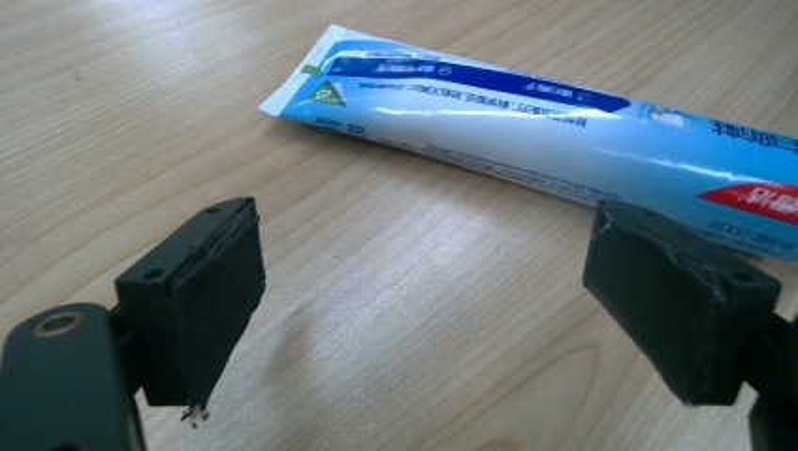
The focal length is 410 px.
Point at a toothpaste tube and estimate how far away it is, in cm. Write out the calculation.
Pixel: (588, 145)
Edge pixels: (528, 184), (553, 82)
Apparent span = √((553 - 528)² + (184 - 82)²) = 105 px
Physical span ≈ 3.5 cm
Depth = focal length · physical span / apparent span = 410 · 3.5 / 105 = 13.7 cm
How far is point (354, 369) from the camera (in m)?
0.120
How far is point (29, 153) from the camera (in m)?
0.151
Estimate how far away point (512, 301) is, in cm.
13.2
